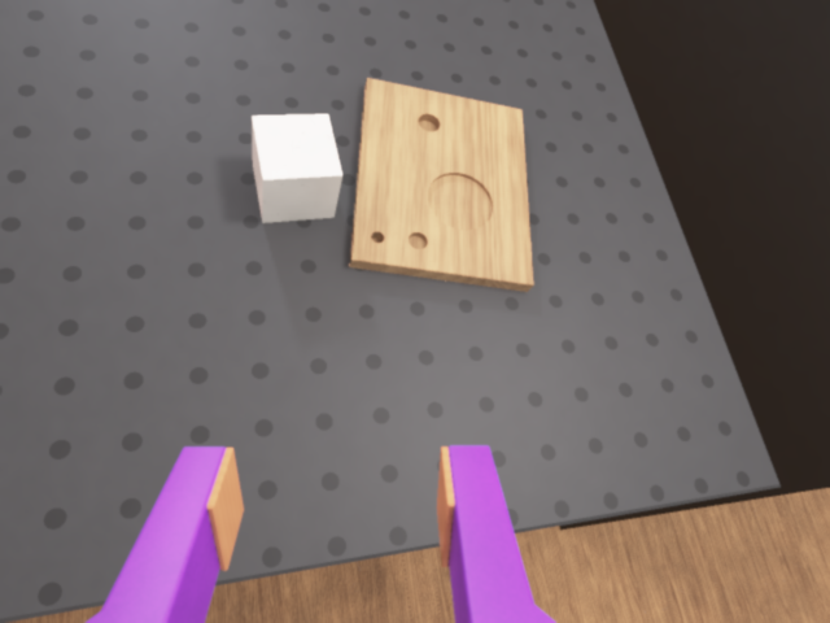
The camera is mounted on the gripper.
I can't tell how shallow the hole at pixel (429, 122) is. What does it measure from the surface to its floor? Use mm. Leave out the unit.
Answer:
8
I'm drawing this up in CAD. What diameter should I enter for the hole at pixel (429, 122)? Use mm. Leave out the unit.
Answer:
17
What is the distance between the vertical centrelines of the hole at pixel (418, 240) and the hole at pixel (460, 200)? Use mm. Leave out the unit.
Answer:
48
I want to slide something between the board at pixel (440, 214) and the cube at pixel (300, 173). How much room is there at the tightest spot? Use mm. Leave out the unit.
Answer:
13
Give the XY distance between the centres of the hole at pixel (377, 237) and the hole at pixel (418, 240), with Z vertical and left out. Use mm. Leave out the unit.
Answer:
27
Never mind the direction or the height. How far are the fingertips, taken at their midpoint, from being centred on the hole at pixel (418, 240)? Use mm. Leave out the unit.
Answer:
194
